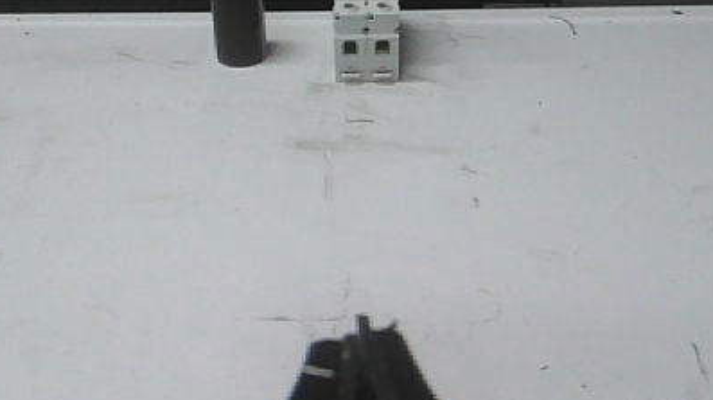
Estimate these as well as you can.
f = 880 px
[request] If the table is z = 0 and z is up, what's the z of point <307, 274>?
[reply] Its height is 0.0 inches.
